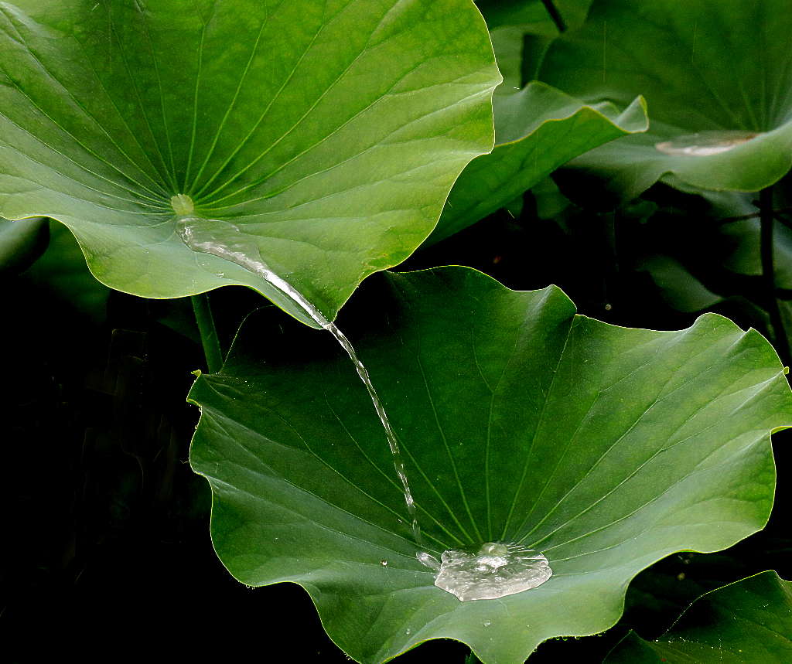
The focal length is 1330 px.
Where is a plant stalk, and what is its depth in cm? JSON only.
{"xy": [207, 332], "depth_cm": 100.3}
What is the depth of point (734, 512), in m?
0.832
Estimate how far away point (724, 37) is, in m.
1.293
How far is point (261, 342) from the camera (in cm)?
96.8
